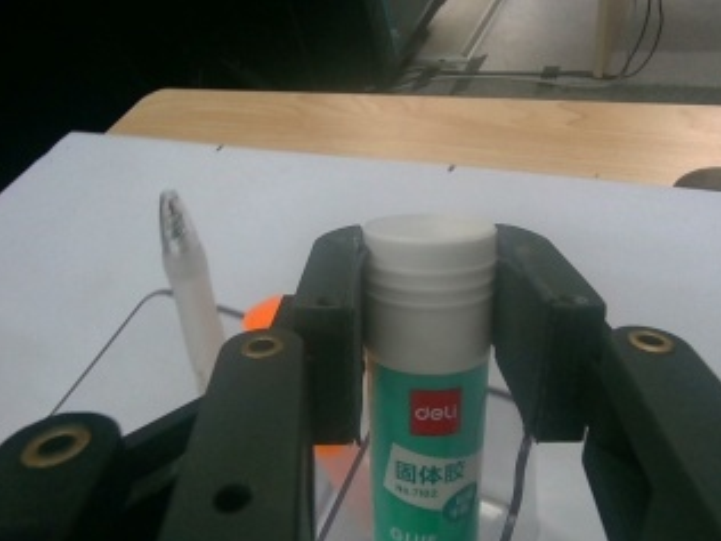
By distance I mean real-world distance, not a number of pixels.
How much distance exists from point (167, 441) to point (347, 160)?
0.30 metres

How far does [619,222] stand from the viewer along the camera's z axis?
0.25 meters

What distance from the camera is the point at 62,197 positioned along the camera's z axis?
0.43 meters

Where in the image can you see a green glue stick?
[425, 453]

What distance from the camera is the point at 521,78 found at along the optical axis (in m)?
1.50

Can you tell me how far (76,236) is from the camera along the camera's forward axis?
15.42 inches

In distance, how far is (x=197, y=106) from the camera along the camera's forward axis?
0.51 m

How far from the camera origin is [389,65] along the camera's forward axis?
5.122 feet

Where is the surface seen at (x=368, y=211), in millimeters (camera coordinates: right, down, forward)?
(6, -37, 313)

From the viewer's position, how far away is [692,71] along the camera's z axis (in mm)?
1302

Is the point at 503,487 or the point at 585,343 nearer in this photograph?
the point at 585,343

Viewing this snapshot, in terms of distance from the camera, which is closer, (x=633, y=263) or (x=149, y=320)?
(x=633, y=263)

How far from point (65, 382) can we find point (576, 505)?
0.914ft

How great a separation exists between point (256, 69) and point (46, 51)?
0.58m

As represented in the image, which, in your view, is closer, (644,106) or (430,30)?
(644,106)

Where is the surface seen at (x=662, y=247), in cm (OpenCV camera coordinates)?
(15.0, -1.1, 23.6)

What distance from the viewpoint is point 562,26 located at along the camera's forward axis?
1626 mm

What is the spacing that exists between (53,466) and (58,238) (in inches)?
15.73

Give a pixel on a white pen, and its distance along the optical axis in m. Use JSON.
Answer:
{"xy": [188, 281], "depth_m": 0.142}
